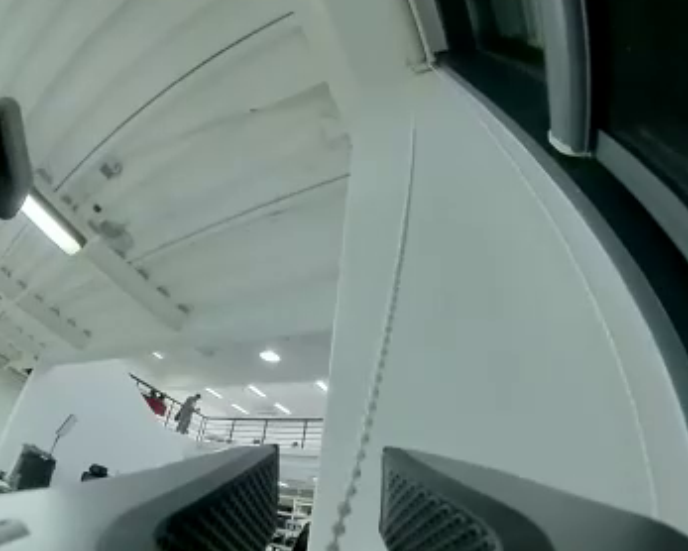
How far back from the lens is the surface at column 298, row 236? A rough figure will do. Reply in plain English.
I'd say 1.7m.

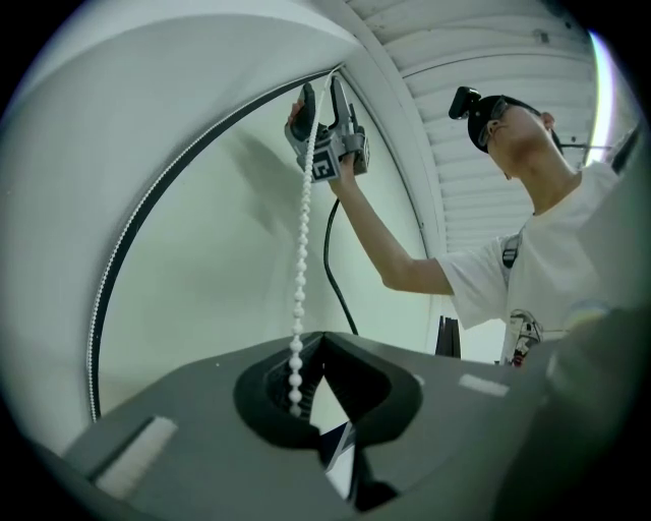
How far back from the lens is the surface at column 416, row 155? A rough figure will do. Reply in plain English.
I'd say 1.0m.

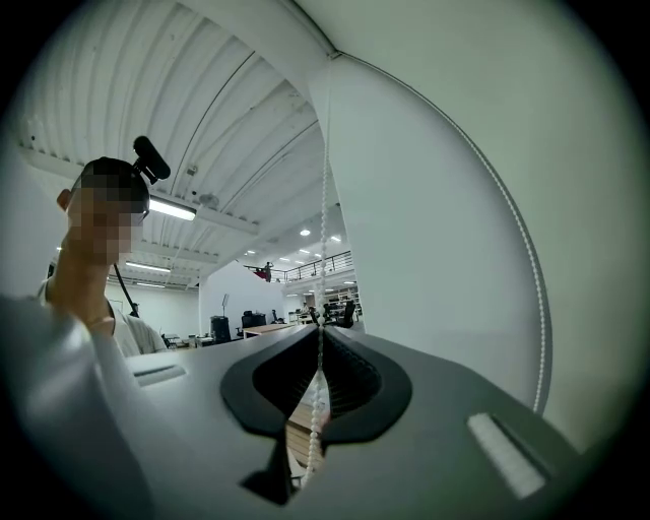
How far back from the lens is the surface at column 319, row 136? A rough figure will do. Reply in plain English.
I'd say 1.2m.

